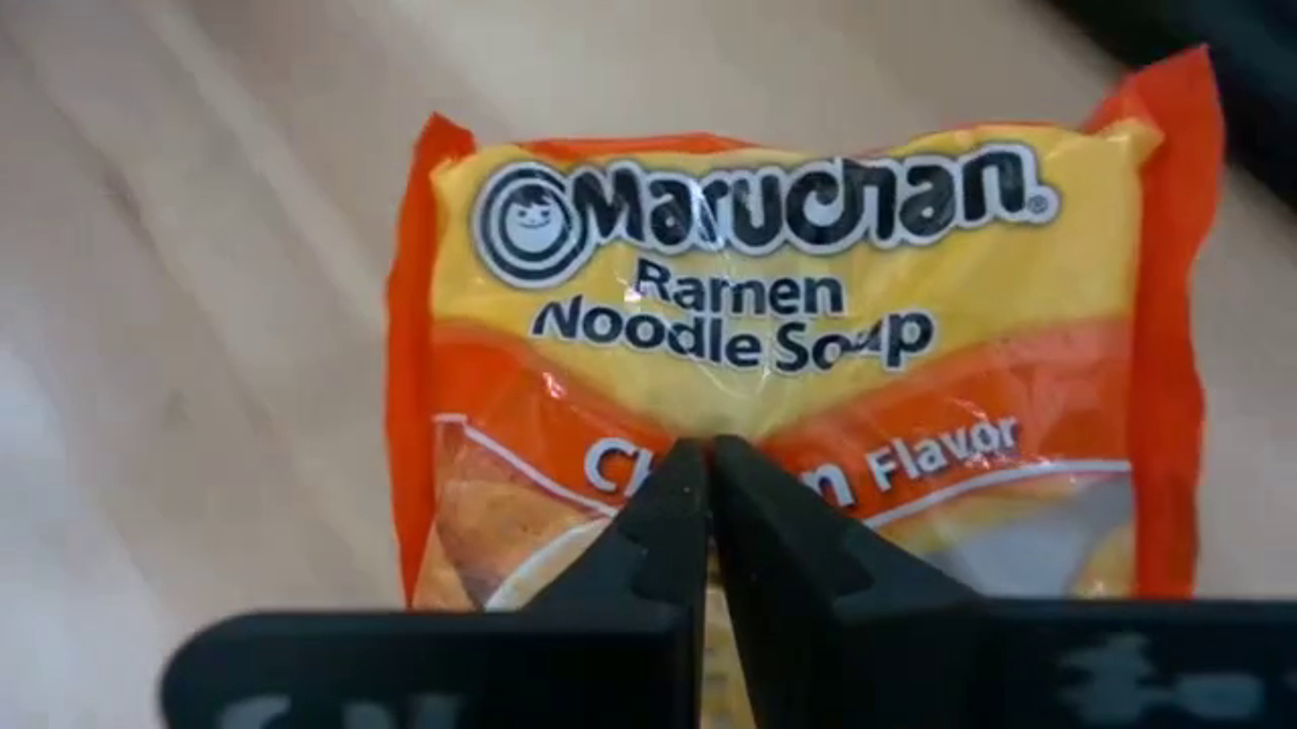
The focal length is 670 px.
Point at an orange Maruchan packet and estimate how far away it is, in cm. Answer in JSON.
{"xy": [898, 310], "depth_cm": 10.8}
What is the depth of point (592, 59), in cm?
14.6
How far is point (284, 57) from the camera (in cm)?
16.2
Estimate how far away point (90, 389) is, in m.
0.16
